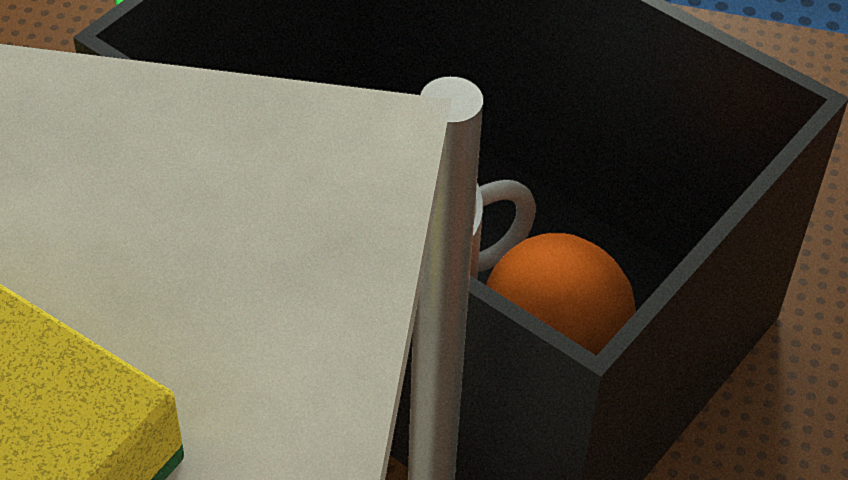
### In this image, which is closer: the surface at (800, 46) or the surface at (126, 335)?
surface at (126, 335)

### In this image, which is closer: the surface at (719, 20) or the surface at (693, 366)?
surface at (693, 366)

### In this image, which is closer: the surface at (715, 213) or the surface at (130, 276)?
surface at (130, 276)

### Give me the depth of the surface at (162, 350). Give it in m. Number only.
0.484

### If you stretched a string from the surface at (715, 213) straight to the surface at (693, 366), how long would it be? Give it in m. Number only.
0.108

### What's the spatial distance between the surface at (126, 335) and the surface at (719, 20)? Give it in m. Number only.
0.634

